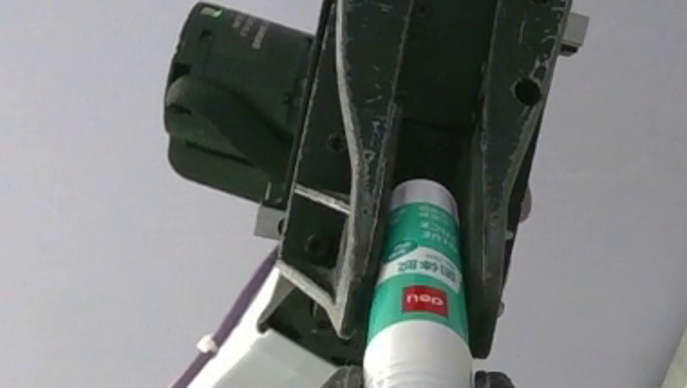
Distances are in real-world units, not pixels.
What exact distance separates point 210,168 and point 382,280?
191 mm

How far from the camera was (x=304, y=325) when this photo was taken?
364 mm

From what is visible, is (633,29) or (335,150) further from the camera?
(633,29)

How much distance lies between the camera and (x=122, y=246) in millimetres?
847

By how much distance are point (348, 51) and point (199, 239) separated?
2.087 ft

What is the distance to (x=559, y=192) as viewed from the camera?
0.743m

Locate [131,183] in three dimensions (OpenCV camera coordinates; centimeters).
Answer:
(-20.7, -0.8, 82.1)

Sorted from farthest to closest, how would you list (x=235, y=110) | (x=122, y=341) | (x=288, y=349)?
1. (x=122, y=341)
2. (x=288, y=349)
3. (x=235, y=110)

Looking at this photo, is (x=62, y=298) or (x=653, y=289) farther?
(x=62, y=298)

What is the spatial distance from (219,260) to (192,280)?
4.0cm

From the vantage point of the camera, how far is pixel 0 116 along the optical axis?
83.1 centimetres

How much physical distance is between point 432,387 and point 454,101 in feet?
0.339

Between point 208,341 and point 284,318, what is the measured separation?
0.289ft

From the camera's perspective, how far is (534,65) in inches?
8.41

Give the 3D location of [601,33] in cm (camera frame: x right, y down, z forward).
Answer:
(23.0, -14.4, 69.5)

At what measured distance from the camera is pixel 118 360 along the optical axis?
2.932 feet

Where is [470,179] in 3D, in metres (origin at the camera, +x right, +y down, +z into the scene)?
(0.031, -0.004, 0.191)

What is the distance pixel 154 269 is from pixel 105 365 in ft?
0.463

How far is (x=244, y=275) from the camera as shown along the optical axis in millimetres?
826

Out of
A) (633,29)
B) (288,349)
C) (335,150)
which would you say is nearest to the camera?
(335,150)

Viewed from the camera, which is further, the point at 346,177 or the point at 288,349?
the point at 288,349

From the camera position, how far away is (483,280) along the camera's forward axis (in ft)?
0.568

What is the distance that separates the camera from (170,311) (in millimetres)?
860
